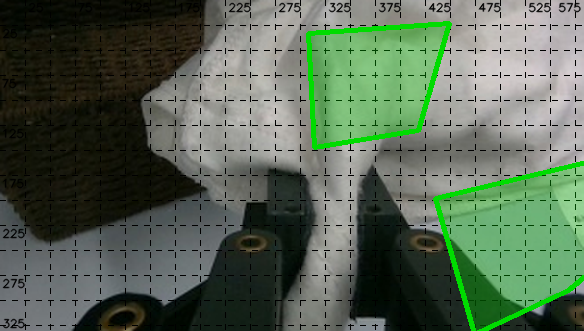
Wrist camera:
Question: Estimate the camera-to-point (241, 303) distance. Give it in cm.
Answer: 5.5 cm.

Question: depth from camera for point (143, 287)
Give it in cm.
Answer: 25.6 cm.

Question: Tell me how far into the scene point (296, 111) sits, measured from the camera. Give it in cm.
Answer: 9.3 cm.

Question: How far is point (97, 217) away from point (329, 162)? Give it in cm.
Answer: 23.4 cm.

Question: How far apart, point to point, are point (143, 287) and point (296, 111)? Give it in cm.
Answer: 21.5 cm.

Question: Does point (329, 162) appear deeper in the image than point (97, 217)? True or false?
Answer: False.

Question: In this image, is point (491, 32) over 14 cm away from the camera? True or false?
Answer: False.

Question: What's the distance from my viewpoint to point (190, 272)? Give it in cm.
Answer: 26.9 cm.

